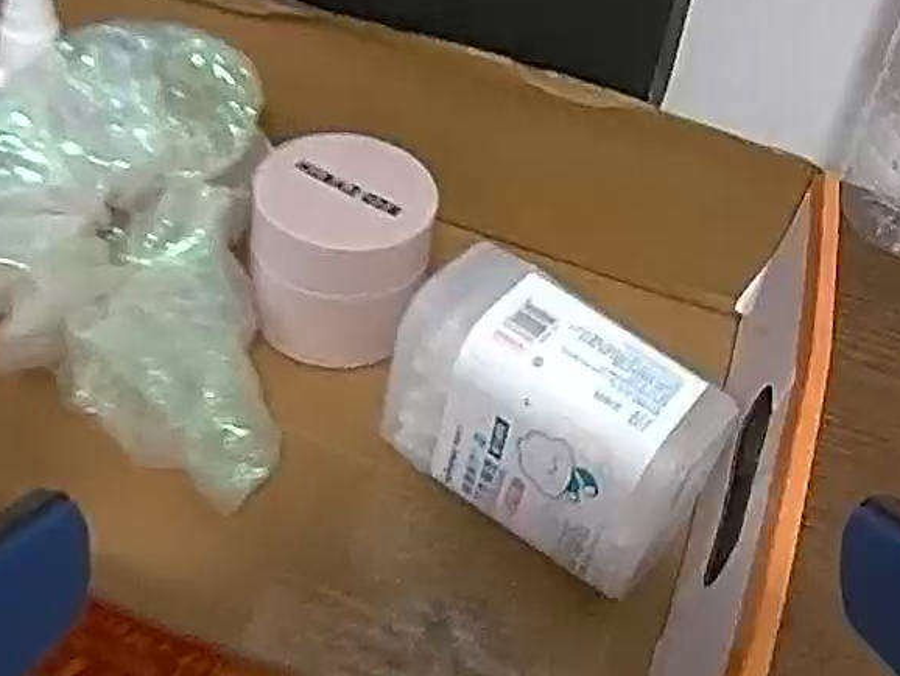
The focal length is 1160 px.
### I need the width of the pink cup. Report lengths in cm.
I'd estimate 5.3 centimeters.

